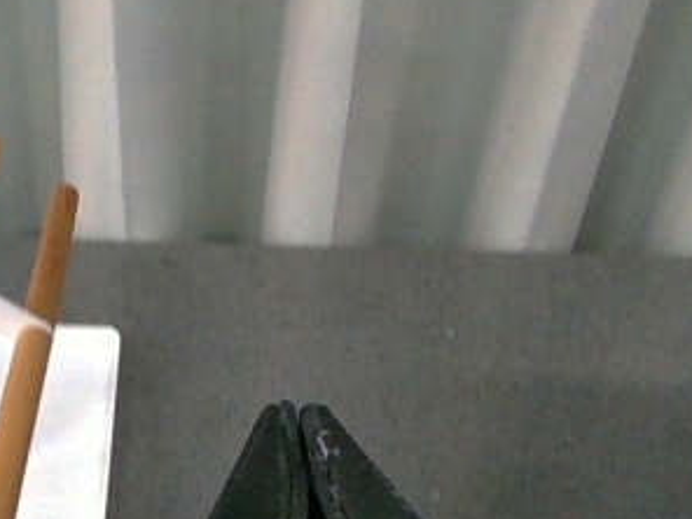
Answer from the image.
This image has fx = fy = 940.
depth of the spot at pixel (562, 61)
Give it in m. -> 0.630
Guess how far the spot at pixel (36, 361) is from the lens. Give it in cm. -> 36.6
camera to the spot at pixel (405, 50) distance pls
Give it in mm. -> 625
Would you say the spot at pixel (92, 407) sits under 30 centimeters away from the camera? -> no
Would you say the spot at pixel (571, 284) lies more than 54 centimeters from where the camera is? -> yes
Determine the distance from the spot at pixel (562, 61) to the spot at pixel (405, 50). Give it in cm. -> 10.0
